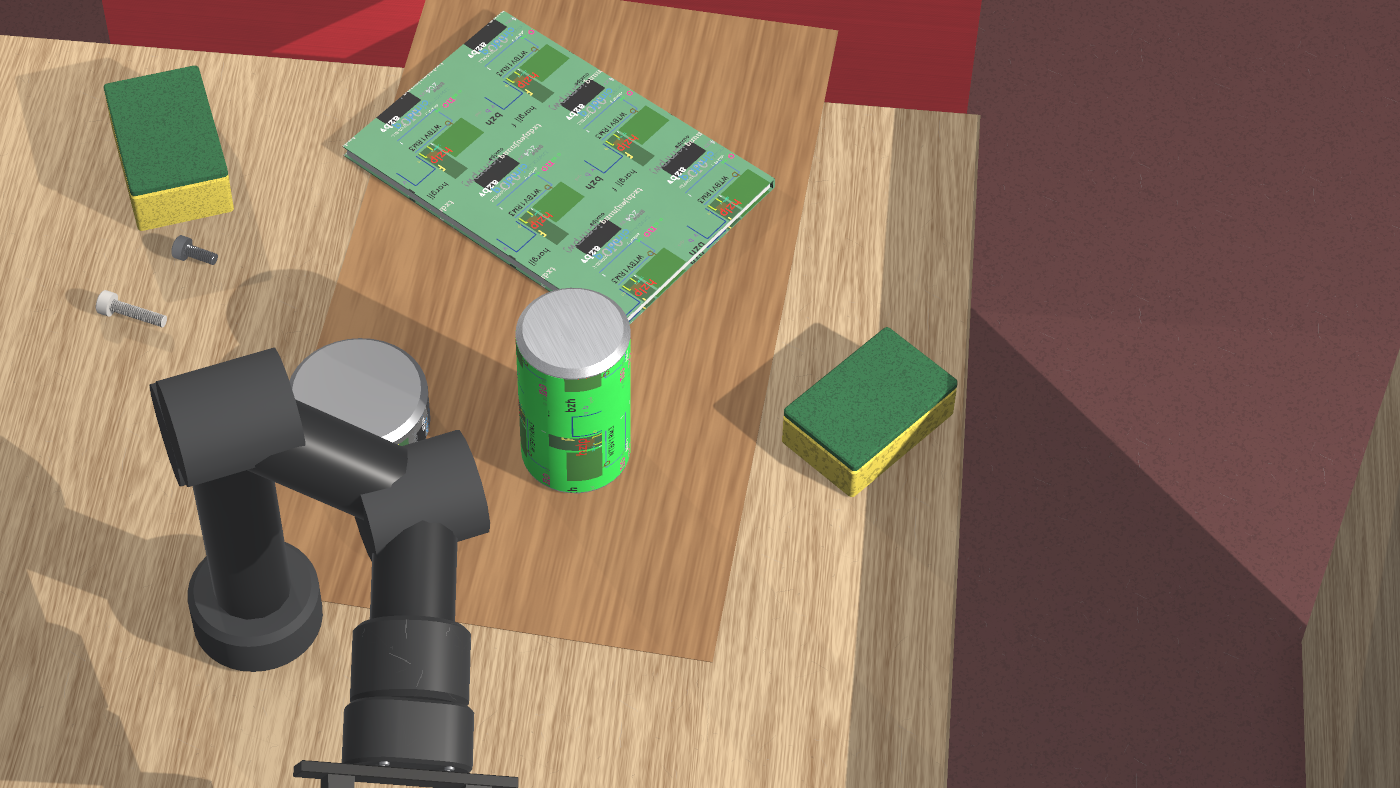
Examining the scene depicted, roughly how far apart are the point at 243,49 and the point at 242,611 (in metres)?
0.91

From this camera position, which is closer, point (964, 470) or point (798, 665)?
point (798, 665)

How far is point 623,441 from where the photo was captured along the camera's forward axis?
5.894ft

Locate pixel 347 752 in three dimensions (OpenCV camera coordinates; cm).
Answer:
(-17.8, 18.1, 152.9)

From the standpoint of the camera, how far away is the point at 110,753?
1.70m

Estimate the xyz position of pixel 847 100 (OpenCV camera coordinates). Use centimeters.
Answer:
(12.1, -24.1, 249.0)

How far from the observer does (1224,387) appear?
8.692 ft

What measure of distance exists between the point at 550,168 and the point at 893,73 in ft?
1.89

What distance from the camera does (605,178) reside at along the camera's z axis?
6.398 ft

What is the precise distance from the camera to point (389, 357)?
6.000 feet

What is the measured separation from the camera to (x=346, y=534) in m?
1.79

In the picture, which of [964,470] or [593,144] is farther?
[964,470]

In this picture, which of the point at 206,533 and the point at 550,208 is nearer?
the point at 206,533

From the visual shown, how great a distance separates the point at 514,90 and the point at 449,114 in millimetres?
47

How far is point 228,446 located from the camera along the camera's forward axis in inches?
59.74

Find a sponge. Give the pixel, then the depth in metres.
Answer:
[869,411], 1.813 metres

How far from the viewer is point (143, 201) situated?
1.91 meters

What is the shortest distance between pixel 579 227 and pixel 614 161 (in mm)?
60

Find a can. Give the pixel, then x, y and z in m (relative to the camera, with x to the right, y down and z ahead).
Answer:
(574, 389), at (-0.071, -0.003, 1.726)
